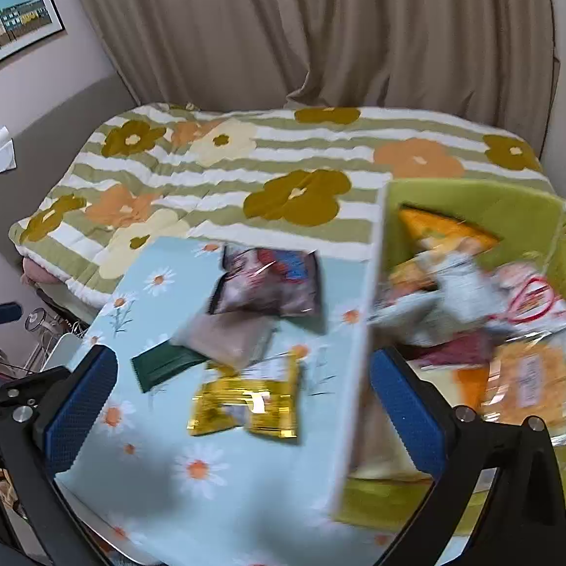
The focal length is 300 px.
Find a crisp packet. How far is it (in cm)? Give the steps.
Pixel: (261, 279)
Opposite edges: (219, 279), (319, 282)
Apparent size = sqrt((319 - 219)**2 + (282 - 279)**2) = 100 px
Real size ~ 10.8 cm
Distance = focal length * real size / apparent size = 300 * 10.8 / 100 = 32.4 cm
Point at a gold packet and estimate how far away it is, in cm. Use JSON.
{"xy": [256, 399], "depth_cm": 25.2}
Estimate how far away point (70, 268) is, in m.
0.803
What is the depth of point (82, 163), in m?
1.158
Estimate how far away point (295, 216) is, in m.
0.735
